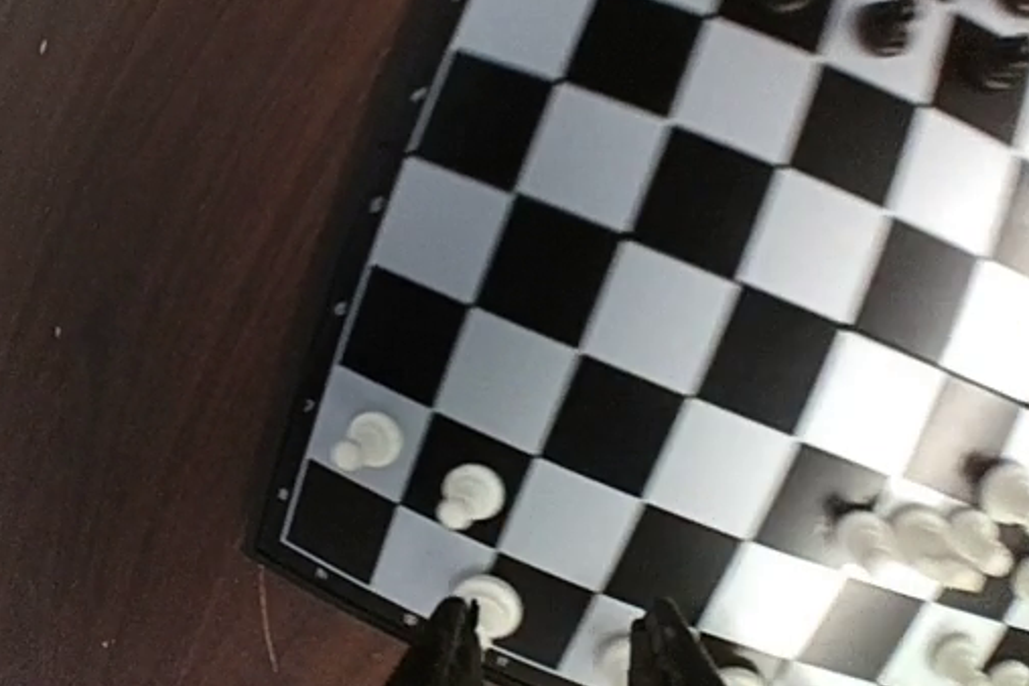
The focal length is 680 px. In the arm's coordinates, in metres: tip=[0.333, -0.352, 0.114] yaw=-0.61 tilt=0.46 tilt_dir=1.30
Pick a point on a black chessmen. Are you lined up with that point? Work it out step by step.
Black chessmen: pixel (883, 21)
Spot straight below the gripper: (607, 475)
Error right in the picture ≈ 0.074 m
Error up in the picture ≈ 0.120 m
Picture right, in the arm's axes = (cos(yaw), sin(yaw)) = (cos(-0.61), sin(-0.61)) = (0.820, -0.573)
Picture up, in the arm's axes = (-sin(yaw), cos(yaw)) = (0.573, 0.820)
Move = error right × picture right + error up × picture up = 0.074 × (0.820, -0.573) + 0.120 × (0.573, 0.820) = (0.129, 0.056) m
Target = tip + move = (0.333, -0.352) + (0.129, 0.056) = (0.462, -0.296) m
Distance to move = √(0.129² + 0.056²) = 0.141 m
Lined up (within 0.02 m)? 0.141 ≥ 0.02, so no
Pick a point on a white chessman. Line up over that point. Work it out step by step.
White chessman: pixel (1009, 498)
Spot straight below the gripper: (607, 475)
Error right in the picture ≈ 0.114 m
Error up in the picture ≈ -0.007 m
Picture right, in the arm's axes = (cos(yaw), sin(yaw)) = (cos(-0.61), sin(-0.61)) = (0.820, -0.573)
Picture up, in the arm's axes = (-sin(yaw), cos(yaw)) = (0.573, 0.820)
Move = error right × picture right + error up × picture up = 0.114 × (0.820, -0.573) + (-0.007) × (0.573, 0.820) = (0.089, -0.071) m
Target = tip + move = (0.333, -0.352) + (0.089, -0.071) = (0.422, -0.423) m
Distance to move = √(0.089² + (-0.071)²) = 0.114 m
Lined up already (within 0.02 m)? 0.114 ≥ 0.02, so no
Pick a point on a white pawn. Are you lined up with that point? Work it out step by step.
White pawn: pixel (374, 437)
Spot straight below the gripper: (607, 475)
Error right in the picture ≈ -0.065 m
Error up in the picture ≈ 0.008 m
Picture right, in the arm's axes = (cos(yaw), sin(yaw)) = (cos(-0.61), sin(-0.61)) = (0.820, -0.573)
Picture up, in the arm's axes = (-sin(yaw), cos(yaw)) = (0.573, 0.820)
Move = error right × picture right + error up × picture up = -0.065 × (0.820, -0.573) + 0.008 × (0.573, 0.820) = (-0.049, 0.044) m
Target = tip + move = (0.333, -0.352) + (-0.049, 0.044) = (0.284, -0.308) m
Distance to move = √((-0.049)² + 0.044²) = 0.066 m
Lined up (within 0.02 m)? 0.066 ≥ 0.02, so no
